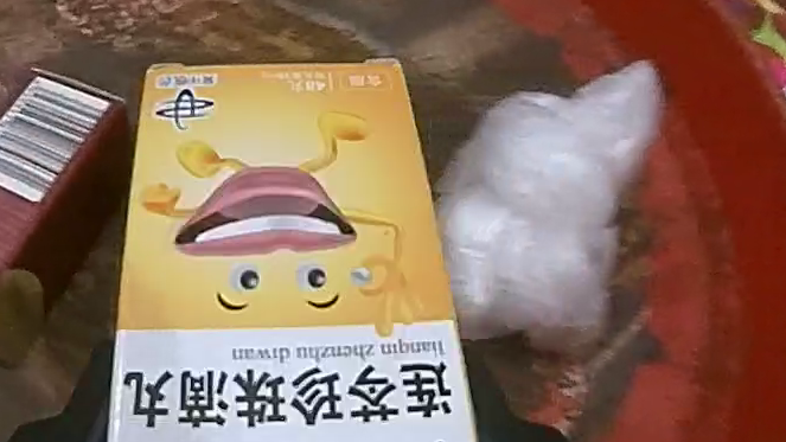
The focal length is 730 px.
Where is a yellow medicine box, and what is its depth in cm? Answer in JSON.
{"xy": [288, 281], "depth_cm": 10.8}
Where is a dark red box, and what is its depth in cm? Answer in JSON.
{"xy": [10, 216], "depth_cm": 14.4}
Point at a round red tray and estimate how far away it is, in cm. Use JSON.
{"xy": [751, 103], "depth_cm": 18.2}
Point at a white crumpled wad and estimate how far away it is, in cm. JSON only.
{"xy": [549, 198], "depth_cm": 15.0}
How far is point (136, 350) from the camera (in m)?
0.100
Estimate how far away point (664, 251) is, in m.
0.183
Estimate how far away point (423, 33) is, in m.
0.232
